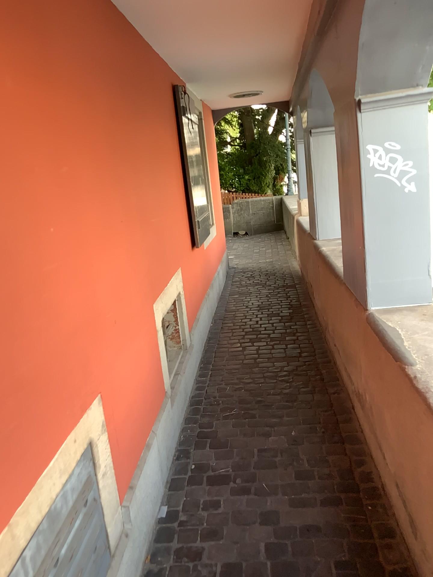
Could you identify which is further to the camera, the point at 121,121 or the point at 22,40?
the point at 121,121

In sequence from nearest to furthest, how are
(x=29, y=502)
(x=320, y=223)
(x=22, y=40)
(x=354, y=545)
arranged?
(x=29, y=502) → (x=22, y=40) → (x=354, y=545) → (x=320, y=223)

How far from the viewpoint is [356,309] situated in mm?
2389

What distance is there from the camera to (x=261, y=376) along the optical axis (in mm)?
3326

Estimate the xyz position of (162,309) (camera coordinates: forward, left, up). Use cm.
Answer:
(274, 31, -13)

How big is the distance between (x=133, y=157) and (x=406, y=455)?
1751 mm

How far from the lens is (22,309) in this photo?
44.4 inches

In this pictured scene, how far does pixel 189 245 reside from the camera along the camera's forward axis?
3850 millimetres

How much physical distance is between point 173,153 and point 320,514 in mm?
2478

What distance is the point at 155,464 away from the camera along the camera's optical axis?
7.11ft

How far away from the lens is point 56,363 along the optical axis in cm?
130

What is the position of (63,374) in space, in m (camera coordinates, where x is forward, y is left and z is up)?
(1.34, 0.43, -0.24)

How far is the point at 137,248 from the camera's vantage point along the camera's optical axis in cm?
231

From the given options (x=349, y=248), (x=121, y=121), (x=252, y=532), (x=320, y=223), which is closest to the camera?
(x=252, y=532)

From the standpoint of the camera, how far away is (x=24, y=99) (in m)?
1.25

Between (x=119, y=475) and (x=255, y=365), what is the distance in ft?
6.24

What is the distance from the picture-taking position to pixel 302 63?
12.7 feet

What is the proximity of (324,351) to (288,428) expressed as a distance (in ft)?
3.58

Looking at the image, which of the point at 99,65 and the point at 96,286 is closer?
the point at 96,286

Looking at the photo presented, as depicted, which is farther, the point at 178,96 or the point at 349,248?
the point at 178,96

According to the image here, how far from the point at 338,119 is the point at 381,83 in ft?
1.11

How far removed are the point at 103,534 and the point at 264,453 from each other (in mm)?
1092

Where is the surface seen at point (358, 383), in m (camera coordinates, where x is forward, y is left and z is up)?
(2.44, -0.72, -0.49)
